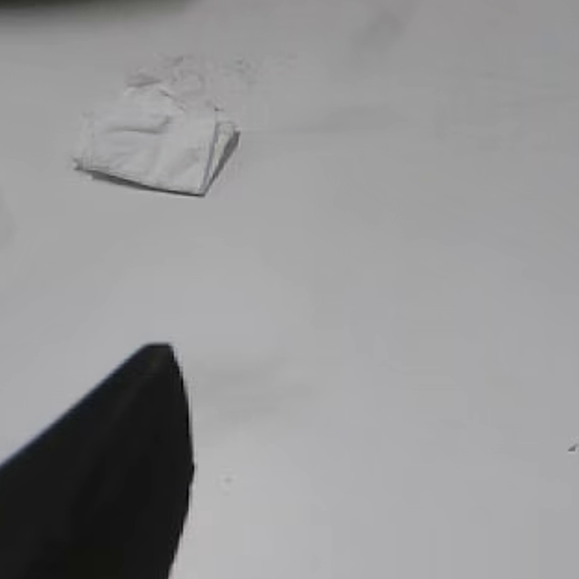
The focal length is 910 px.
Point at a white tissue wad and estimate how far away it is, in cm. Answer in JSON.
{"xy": [163, 139], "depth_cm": 42.4}
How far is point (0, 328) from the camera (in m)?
0.37
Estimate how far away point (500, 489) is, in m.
0.33
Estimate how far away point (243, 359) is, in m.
0.36
